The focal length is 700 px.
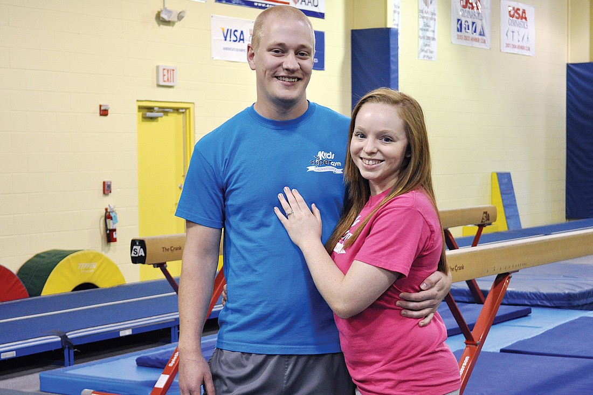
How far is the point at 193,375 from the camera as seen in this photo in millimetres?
1909

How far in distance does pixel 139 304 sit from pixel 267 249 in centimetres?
492

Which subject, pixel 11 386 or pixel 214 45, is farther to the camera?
pixel 214 45

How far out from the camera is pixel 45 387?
461 cm

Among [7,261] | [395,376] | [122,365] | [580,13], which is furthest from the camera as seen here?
[580,13]

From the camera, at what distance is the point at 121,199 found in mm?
7965

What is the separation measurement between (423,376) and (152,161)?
699 centimetres

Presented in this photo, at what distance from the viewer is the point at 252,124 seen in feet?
6.62

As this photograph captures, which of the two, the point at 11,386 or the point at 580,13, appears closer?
the point at 11,386

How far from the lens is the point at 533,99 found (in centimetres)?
1439

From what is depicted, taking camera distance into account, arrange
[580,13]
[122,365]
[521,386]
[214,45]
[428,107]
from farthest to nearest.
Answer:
[580,13] > [428,107] > [214,45] > [122,365] > [521,386]

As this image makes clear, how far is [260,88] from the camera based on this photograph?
79.7 inches

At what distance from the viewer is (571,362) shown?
4117 mm

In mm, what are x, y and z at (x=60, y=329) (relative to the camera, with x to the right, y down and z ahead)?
(-1890, 1054, 5578)

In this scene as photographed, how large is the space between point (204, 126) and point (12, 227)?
2730 millimetres

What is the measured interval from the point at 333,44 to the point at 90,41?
3.93m

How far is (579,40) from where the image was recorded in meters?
15.1

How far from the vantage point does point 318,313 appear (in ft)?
6.38

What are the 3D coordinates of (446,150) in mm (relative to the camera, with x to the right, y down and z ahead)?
(2588, -813, 12023)

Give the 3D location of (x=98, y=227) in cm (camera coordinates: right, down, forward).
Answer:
(-220, 33, 774)

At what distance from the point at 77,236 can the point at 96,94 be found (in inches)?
61.7

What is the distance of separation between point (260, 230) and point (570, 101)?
44.9 feet
